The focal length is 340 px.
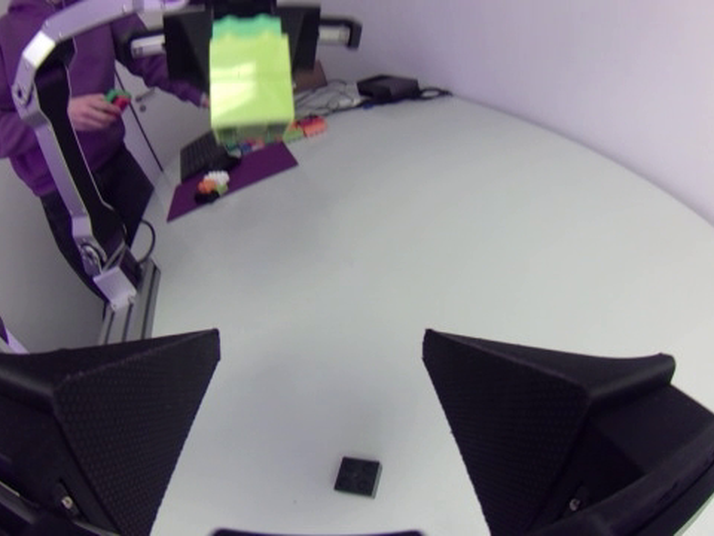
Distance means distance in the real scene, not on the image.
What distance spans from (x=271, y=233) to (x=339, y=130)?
1.528ft

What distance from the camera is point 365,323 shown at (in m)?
0.375

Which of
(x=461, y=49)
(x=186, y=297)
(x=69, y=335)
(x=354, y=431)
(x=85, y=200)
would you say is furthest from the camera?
(x=69, y=335)

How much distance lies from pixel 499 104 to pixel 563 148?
0.282 meters

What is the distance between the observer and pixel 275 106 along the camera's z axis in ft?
0.391

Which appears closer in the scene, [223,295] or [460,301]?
[460,301]

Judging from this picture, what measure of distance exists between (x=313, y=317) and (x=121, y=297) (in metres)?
0.321

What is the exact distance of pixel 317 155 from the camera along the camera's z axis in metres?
0.773

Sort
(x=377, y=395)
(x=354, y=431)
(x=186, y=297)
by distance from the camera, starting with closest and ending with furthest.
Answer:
(x=354, y=431) → (x=377, y=395) → (x=186, y=297)

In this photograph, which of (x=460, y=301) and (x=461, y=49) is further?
(x=461, y=49)

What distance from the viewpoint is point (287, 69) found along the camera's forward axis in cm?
11.6

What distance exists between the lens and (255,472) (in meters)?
0.264

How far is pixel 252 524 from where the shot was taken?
224 millimetres

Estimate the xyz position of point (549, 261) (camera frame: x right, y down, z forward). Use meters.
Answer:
(0.242, -0.005, 0.375)

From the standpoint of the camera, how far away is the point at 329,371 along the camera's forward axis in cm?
33.7

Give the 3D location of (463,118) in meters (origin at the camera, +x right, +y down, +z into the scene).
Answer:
(0.276, -0.373, 0.770)

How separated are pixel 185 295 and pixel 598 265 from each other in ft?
1.940

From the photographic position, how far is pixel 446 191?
1.759 ft

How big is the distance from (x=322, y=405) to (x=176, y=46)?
0.318 metres

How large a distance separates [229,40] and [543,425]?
0.164 metres

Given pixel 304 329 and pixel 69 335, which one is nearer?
pixel 304 329

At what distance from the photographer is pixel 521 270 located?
0.377 m

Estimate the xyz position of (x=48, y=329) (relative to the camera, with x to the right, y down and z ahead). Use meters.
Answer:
(-1.331, 0.298, 1.000)
